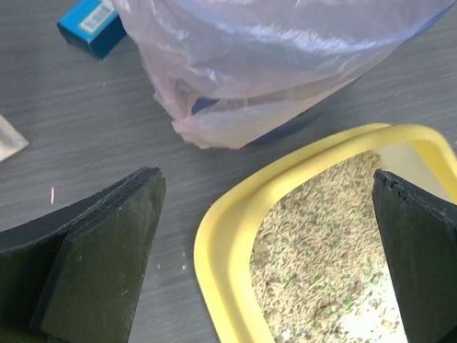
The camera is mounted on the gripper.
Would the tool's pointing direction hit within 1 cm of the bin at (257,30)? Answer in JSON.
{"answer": false}
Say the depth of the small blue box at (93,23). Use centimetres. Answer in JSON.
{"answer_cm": 42.1}
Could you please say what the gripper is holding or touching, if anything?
It isn't holding anything
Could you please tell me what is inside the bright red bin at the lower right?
The bin at the lower right is yellow rather than red, and it holds loose, pale bits of material.
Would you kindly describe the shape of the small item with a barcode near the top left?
Box-shaped, with flat sides
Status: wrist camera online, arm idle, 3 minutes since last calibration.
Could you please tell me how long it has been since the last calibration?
3 minutes
